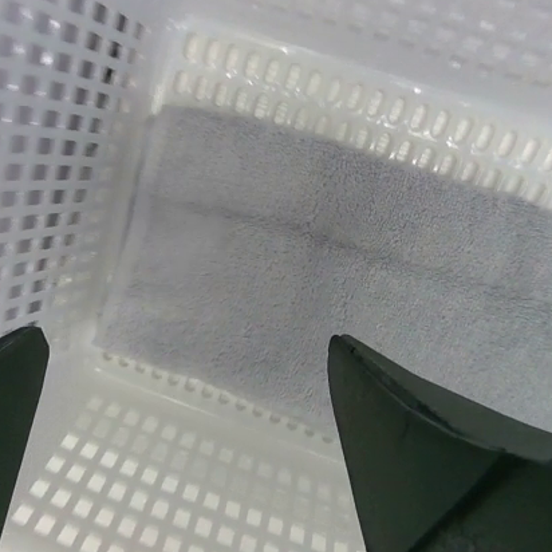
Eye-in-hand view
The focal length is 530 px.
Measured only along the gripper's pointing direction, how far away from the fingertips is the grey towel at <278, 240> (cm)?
9.4 cm more.
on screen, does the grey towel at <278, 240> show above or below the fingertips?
In the 2D image, the grey towel at <278, 240> is above the fingertips.
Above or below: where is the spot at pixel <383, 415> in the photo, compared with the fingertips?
In the photo, the spot at pixel <383, 415> is below the fingertips.
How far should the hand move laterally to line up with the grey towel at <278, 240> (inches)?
1.6 in right, more or less.
